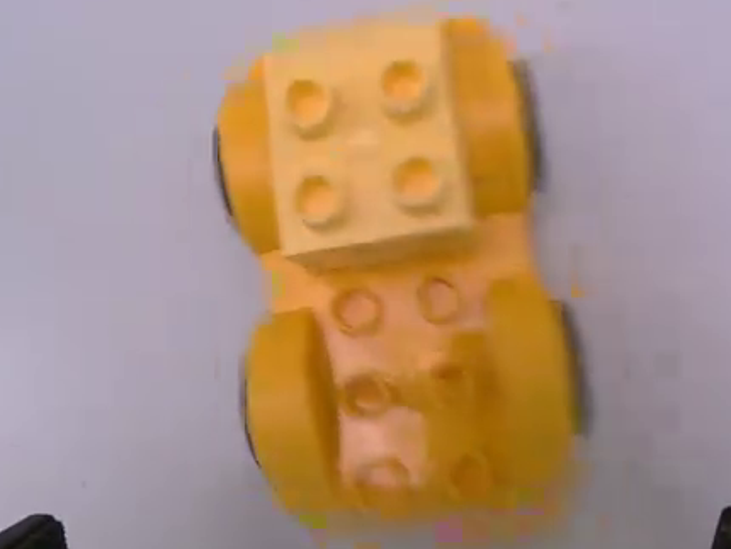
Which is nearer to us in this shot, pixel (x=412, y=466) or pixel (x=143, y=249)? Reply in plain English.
Pixel (x=412, y=466), I think.
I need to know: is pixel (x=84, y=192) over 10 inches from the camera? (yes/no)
no
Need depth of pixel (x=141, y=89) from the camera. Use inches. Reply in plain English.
Roughly 6.5 inches.
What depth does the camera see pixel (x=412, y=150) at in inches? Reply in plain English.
Approximately 4.3 inches.
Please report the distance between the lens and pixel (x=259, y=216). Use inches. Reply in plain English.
About 4.9 inches from the camera.
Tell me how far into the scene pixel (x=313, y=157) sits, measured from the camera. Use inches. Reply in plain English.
Somewhere near 4.4 inches.
